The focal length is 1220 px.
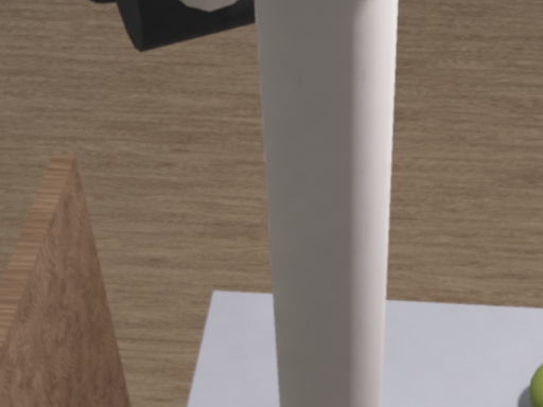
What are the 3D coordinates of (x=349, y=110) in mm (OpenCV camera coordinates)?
(29, -35, 460)

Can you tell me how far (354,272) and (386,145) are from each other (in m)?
0.066

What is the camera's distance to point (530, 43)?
9.299 ft

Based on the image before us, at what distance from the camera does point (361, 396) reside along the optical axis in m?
0.595

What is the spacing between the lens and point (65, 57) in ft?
9.494

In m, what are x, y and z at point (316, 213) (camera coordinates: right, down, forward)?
(0.018, 0.004, 0.498)

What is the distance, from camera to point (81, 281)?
1113 millimetres

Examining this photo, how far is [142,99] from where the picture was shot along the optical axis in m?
2.761

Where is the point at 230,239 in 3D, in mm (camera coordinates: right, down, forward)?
(-80, 70, 2414)

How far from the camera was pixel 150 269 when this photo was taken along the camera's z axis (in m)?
2.366

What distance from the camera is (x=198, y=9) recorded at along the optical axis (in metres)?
0.587

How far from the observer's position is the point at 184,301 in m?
2.299

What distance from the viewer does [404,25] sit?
9.564 ft
